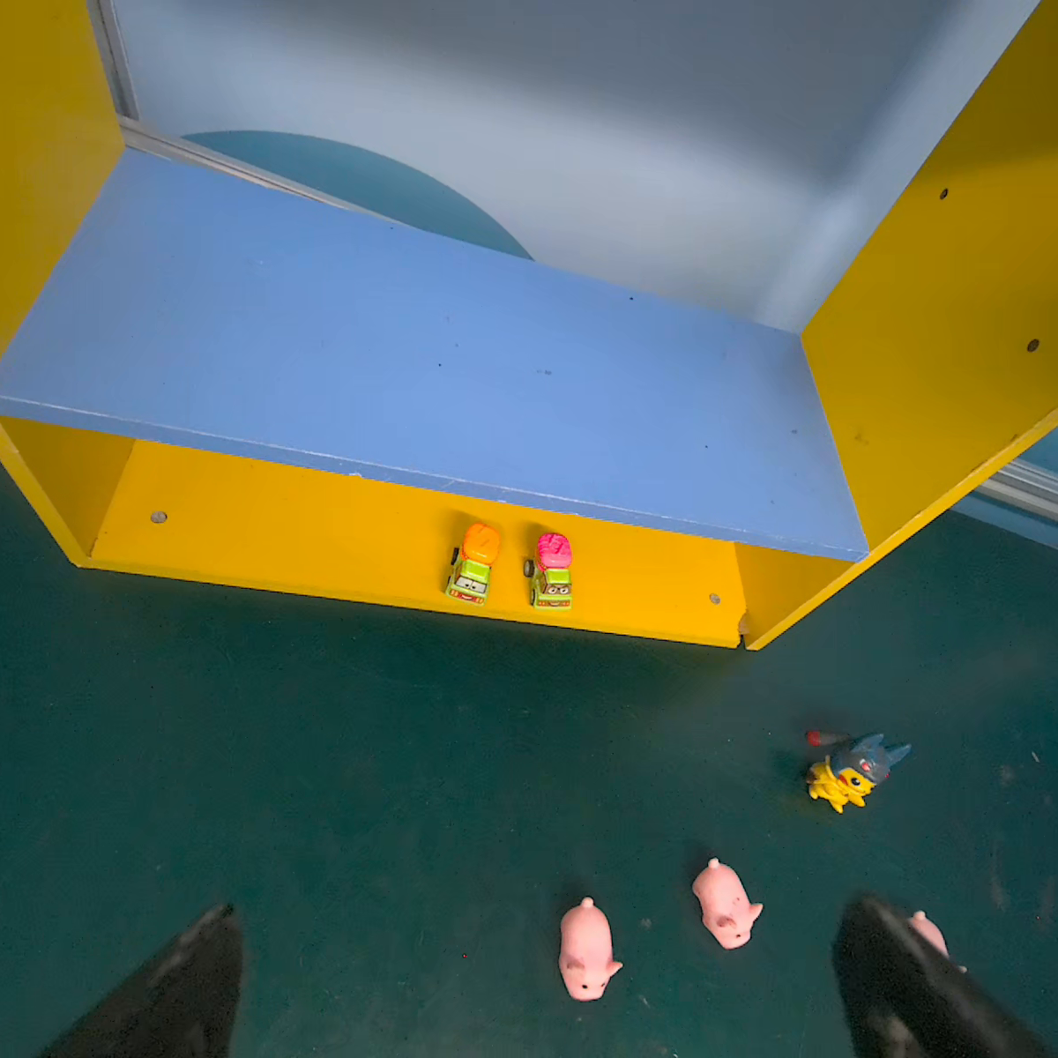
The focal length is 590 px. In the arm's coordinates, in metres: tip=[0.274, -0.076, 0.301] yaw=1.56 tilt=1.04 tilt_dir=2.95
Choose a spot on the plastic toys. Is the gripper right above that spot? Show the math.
Plastic toys: at (552, 572)
Going straight down, the gripper lands at: (391, 949)
Gap right in the image ≈ 0.083 m
Gap up in the image ≈ 0.217 m
Image right, in the arm's axes = (cos(yaw), sin(yaw)) = (cos(1.56), sin(1.56)) = (0.011, 1.000)
Image up, in the arm's axes = (-sin(yaw), cos(yaw)) = (-1.000, 0.011)
Move = gap right * image right + gap up * image up = 0.083 * (0.011, 1.000) + 0.217 * (-1.000, 0.011) = (-0.216, 0.085) m
New position = tip + move = (0.274, -0.076) + (-0.216, 0.085) = (0.058, 0.009) m
Length of the move = sqrt((-0.216)^2 + 0.085^2) = 0.232 m
Lined up (within 0.02 m)? 0.232 >= 0.02, so no
